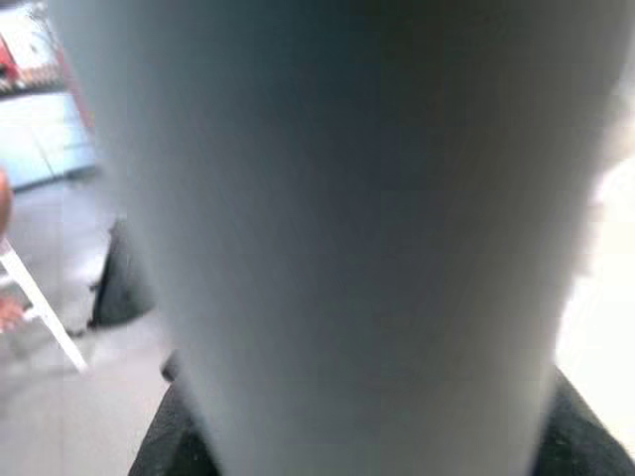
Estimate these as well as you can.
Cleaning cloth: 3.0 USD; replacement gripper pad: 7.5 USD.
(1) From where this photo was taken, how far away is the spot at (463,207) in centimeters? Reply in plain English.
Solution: The depth is 4.4 centimetres.
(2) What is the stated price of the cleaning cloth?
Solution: The stated price of the cleaning cloth is 3.0 USD.
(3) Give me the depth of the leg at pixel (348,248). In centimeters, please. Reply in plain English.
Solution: It's about 4.6 centimetres away.
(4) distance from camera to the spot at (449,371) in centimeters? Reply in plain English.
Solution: About 5.5 centimetres.
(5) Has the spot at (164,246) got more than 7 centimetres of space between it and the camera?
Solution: No
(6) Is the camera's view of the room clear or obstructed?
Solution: The view of the room is largely obstructed.
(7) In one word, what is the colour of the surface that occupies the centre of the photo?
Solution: Grey
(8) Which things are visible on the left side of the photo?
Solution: A white slanted bar, a dark object on the floor, a pale cabinet-like object and part of a person are visible.
